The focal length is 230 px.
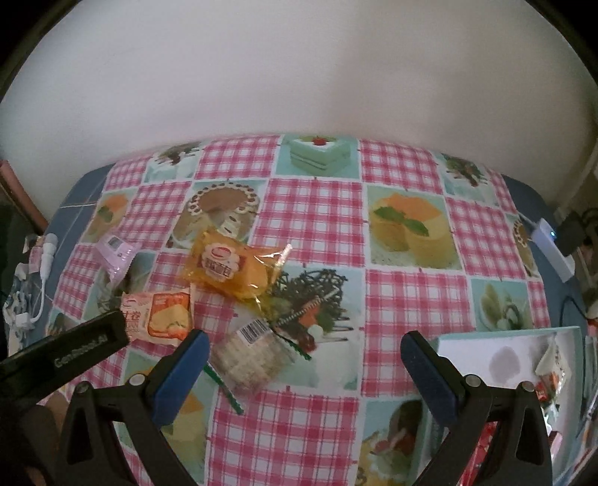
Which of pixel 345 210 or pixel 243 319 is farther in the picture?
pixel 345 210

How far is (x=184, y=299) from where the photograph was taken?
195 mm

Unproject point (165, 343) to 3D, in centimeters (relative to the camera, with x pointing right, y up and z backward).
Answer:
(-13.0, -7.5, -18.0)

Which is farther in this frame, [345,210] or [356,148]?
[356,148]

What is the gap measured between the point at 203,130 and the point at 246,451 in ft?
1.581

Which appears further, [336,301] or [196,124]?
[196,124]

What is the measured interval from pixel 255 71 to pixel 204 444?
47.9 cm

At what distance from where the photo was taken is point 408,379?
0.562 ft

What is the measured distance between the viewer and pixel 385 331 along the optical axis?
19.6 centimetres

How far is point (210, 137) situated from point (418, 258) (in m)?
0.403

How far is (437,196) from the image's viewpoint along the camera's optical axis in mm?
272

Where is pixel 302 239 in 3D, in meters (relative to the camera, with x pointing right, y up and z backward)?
(-0.001, 0.026, -0.250)

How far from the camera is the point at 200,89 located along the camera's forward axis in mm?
287

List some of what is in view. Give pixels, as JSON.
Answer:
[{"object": "white box", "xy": [497, 355]}, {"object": "clear cracker pack", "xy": [250, 355]}]

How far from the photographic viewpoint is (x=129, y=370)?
177 mm

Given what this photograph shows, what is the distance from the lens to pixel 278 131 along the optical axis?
0.345 metres

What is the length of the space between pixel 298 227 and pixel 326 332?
0.121 metres

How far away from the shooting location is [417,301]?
0.208 m
